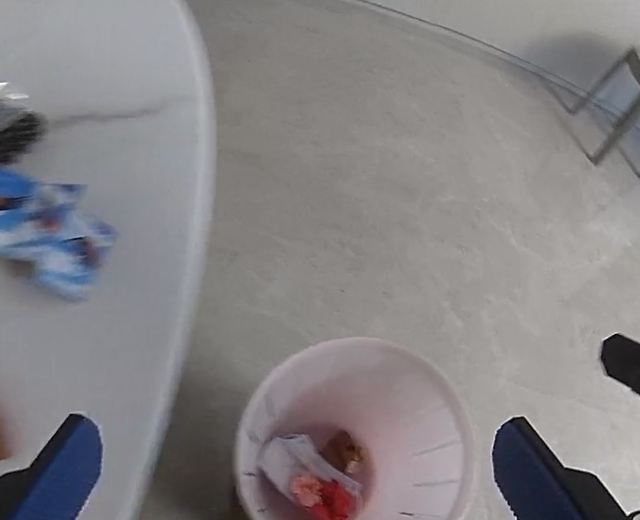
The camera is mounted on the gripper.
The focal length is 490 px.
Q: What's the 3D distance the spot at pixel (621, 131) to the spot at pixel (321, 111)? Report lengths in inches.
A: 43.8 in
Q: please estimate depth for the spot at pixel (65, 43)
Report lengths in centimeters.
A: 36.0 cm
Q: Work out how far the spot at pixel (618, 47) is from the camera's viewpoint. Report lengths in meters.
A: 1.587 m
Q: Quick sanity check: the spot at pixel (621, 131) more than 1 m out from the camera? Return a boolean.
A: True
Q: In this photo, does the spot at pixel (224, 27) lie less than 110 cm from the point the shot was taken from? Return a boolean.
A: False
